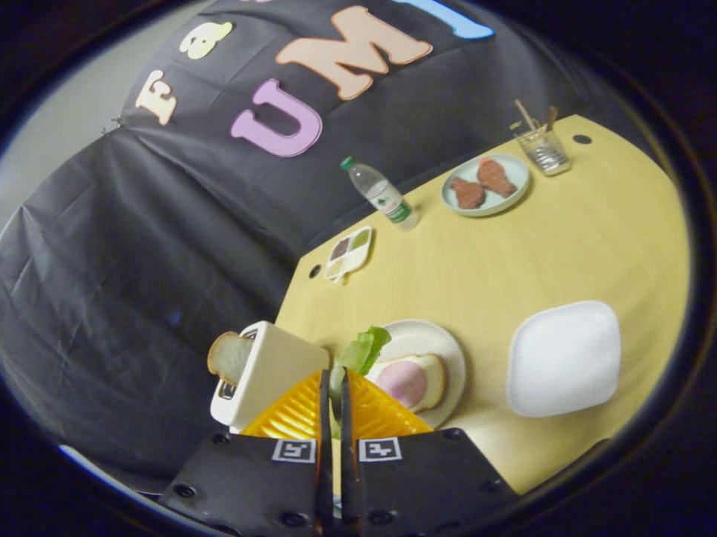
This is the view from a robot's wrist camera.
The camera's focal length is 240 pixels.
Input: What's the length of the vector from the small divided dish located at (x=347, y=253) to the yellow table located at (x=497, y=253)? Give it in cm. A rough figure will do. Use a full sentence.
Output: The actual distance between the small divided dish located at (x=347, y=253) and the yellow table located at (x=497, y=253) is close to 42 cm.
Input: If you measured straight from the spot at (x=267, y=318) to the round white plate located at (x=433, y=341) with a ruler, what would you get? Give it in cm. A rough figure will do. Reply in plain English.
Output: Straight-line distance, the spot at (x=267, y=318) to the round white plate located at (x=433, y=341): 84 cm.
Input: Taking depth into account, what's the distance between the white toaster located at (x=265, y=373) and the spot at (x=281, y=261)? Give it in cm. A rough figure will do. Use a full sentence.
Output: The distance separating the white toaster located at (x=265, y=373) and the spot at (x=281, y=261) is roughly 81 cm.
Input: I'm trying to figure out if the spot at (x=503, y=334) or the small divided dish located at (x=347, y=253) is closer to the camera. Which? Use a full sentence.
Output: Of the spot at (x=503, y=334) and the small divided dish located at (x=347, y=253), the shallower in depth is the spot at (x=503, y=334).
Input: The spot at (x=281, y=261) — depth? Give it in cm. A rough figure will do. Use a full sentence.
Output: Measured from the camera, the spot at (x=281, y=261) is 108 cm away.
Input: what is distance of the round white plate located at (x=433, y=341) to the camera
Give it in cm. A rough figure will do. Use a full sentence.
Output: Looking through the camera, the round white plate located at (x=433, y=341) is about 32 cm away.
